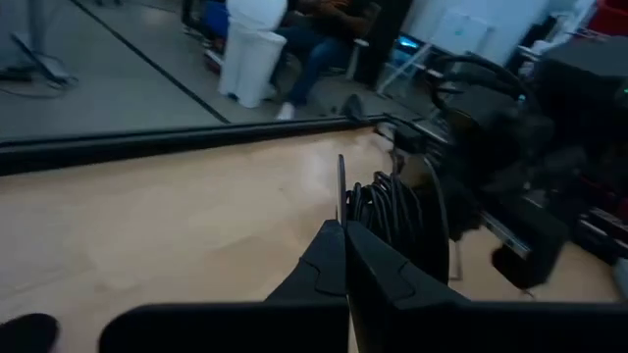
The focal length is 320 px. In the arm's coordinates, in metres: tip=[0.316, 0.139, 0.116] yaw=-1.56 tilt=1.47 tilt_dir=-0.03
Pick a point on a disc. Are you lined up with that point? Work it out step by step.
Disc: at (402, 221)
Going straight down, the gripper lands: below the picture
Error right in the picture ≈ 0.026 m
Error up in the picture ≈ 0.020 m
Picture right, in the arm's axes = (cos(yaw), sin(yaw)) = (cos(-1.56), sin(-1.56)) = (0.011, -1.000)
Picture up, in the arm's axes = (-sin(yaw), cos(yaw)) = (1.000, 0.011)
Move = error right * picture right + error up * picture up = 0.026 * (0.011, -1.000) + 0.020 * (1.000, 0.011) = (0.020, -0.026) m
Target = tip + move = (0.316, 0.139) + (0.020, -0.026) = (0.336, 0.113) m
Distance to move = sqrt(0.020^2 + (-0.026)^2) = 0.033 m
Lined up (within 0.02 m)? 0.033 >= 0.02, so no
